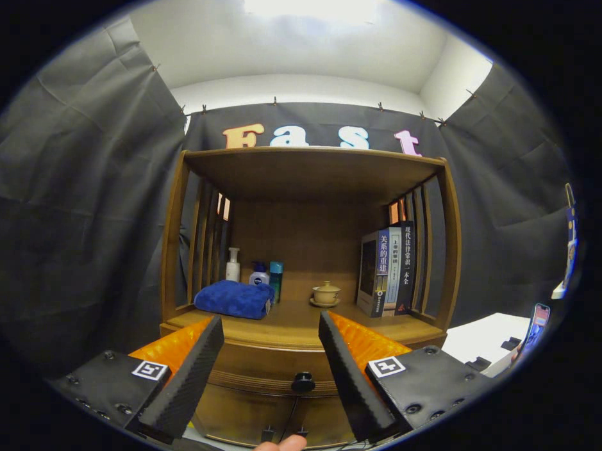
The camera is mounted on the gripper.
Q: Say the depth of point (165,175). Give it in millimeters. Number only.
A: 866
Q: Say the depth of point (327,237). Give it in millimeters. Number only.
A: 761
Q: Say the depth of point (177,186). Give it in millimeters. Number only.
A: 383
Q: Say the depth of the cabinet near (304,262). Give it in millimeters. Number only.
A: 744
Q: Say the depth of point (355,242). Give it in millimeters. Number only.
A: 756
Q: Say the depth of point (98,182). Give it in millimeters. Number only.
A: 450
